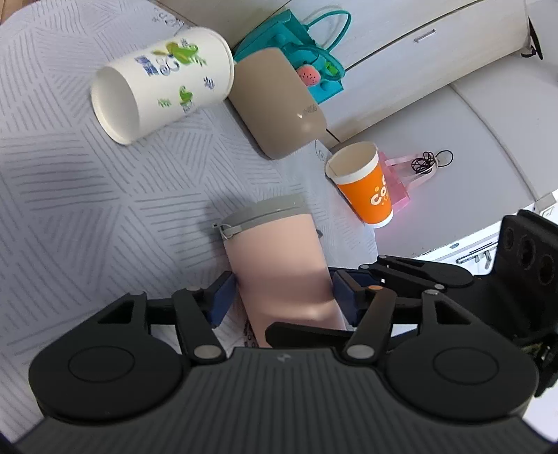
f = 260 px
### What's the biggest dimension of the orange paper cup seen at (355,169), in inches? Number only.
5.2

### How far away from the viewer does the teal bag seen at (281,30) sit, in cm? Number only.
52.1

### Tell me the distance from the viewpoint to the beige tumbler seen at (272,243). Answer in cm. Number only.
14.3

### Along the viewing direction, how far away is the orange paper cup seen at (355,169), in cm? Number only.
35.6

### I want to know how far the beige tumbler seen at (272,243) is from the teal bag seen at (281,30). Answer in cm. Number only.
60.0

